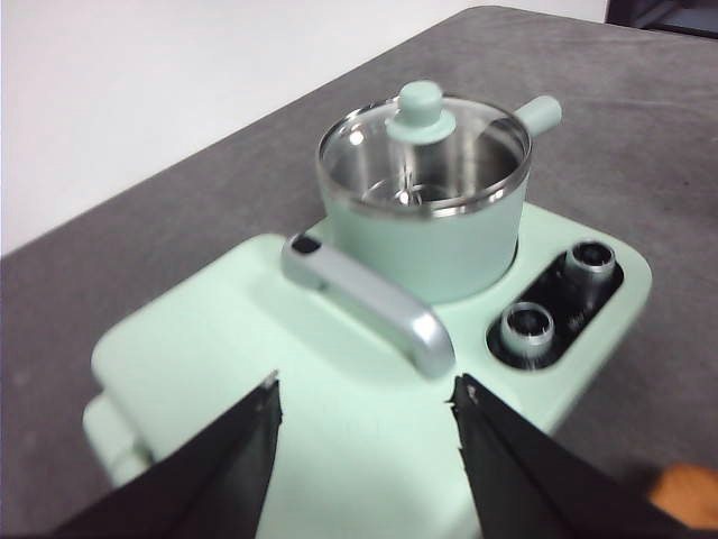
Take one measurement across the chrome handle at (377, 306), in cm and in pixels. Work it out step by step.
Physical span ≈ 13.6 cm
Endpoints: (288, 240), (453, 362)
Span in the image = √((453 − 288)² + (362 − 240)²) = 205 px
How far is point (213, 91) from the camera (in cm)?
68.9
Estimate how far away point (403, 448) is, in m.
0.27
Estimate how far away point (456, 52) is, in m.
0.85
